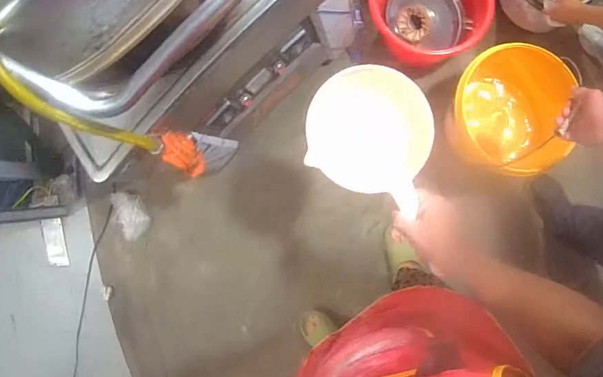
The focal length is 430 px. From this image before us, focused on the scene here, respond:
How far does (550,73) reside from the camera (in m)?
0.871

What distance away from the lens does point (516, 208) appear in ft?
3.847

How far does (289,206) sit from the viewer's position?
4.201 ft

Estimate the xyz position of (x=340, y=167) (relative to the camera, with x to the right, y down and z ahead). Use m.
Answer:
(0.049, -0.027, 0.529)

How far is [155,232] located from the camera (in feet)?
4.604

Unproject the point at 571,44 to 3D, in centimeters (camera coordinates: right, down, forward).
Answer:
(91.5, -47.8, 117.6)

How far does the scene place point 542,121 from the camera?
1.010 meters

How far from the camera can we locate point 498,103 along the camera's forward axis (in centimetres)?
115.2

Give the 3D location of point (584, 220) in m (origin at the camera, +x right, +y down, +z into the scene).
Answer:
(0.782, 0.119, 1.004)

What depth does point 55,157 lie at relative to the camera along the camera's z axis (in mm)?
1351

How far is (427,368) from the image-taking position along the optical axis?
409 mm

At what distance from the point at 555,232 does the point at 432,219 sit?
90.7cm

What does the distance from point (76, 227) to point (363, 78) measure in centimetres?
132.3

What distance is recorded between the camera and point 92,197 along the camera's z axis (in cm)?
138.3

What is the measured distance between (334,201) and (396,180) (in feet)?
2.359
